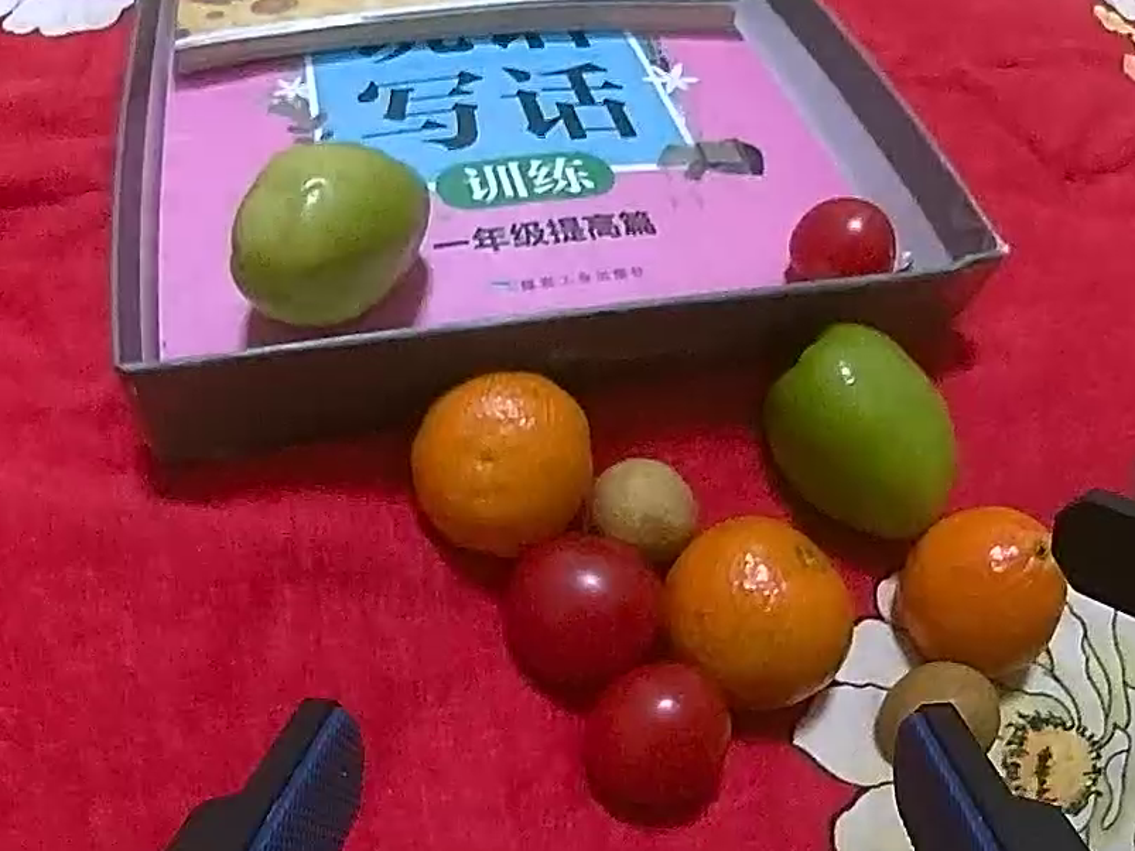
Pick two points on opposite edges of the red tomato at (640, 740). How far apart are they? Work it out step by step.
Actual size ≈ 2.8 cm
Endpoints: (587, 734), (726, 750)
Size in pixels = √((726 − 587)² + (750 − 734)²) = 140 px
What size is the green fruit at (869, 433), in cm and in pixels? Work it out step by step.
Actual size ≈ 4.3 cm
Endpoints: (804, 499), (926, 377)
Size in pixels = √((926 − 804)² + (499 − 377)²) = 173 px
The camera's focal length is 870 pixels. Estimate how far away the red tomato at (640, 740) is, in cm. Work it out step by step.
Depth = focal length × actual size / size in pixels = 870 × 2.8 / 140 = 17.4 cm
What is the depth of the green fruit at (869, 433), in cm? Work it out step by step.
Depth = focal length × actual size / size in pixels = 870 × 4.3 / 173 = 21.6 cm
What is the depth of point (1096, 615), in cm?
21.4
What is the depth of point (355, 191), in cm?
17.8
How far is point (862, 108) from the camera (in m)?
0.268
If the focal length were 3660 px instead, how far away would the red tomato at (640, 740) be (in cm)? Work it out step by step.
Depth = focal length × actual size / size in pixels = 3660 × 2.8 / 140 = 73.2 cm
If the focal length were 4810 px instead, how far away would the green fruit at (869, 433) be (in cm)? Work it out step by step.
Depth = focal length × actual size / size in pixels = 4810 × 4.3 / 173 = 119.6 cm
